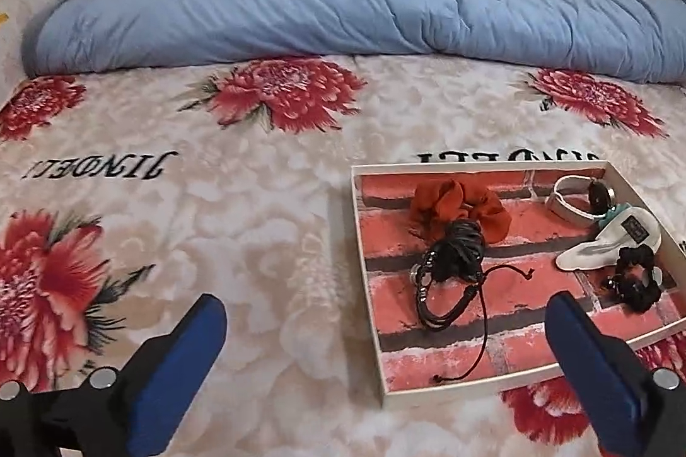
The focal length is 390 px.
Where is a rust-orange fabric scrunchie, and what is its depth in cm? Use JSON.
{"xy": [458, 198], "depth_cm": 35.0}
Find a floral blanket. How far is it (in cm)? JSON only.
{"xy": [104, 200], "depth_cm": 36.9}
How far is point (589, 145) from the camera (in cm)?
52.2
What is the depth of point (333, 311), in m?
0.294
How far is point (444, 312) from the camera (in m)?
0.303
